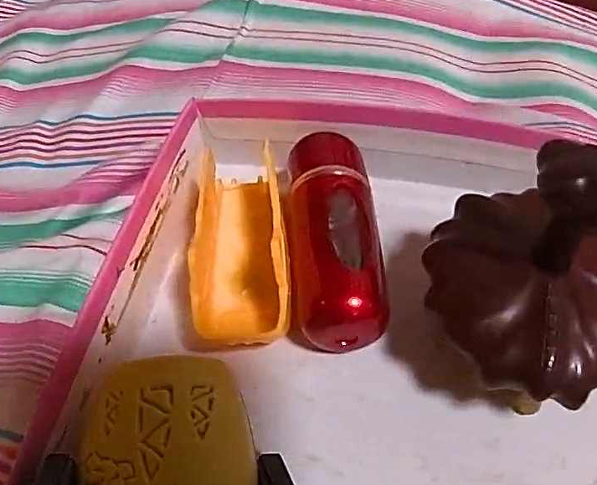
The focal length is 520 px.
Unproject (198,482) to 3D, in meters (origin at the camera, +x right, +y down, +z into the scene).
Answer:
(-0.018, 0.047, 0.091)

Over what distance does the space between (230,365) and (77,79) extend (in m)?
0.200

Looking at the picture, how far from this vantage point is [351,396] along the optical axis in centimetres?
13.5

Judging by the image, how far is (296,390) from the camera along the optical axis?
136 mm

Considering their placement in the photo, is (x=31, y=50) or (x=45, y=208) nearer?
(x=45, y=208)

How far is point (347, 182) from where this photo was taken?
0.154 meters

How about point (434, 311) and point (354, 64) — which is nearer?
point (434, 311)

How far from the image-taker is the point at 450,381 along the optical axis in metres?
0.137

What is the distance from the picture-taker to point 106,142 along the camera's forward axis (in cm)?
21.5

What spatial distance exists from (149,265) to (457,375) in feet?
0.318

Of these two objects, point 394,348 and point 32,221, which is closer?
point 394,348

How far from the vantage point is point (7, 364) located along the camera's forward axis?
145mm

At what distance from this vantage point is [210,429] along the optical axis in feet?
0.328

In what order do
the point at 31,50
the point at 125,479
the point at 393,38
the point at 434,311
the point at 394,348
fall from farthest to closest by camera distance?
1. the point at 31,50
2. the point at 393,38
3. the point at 394,348
4. the point at 434,311
5. the point at 125,479

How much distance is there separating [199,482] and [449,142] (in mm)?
134

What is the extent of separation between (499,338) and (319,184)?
2.73 inches

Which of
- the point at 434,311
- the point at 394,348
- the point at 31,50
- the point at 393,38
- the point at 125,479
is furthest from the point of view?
the point at 31,50

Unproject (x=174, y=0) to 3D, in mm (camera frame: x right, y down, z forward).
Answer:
(-70, -161, 304)

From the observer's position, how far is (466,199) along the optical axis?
0.139m

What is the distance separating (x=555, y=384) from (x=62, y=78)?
0.277 meters

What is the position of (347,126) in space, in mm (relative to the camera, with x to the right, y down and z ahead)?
(18, -40, 176)

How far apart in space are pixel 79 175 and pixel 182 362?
12.2 centimetres

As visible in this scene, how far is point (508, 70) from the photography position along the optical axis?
241mm
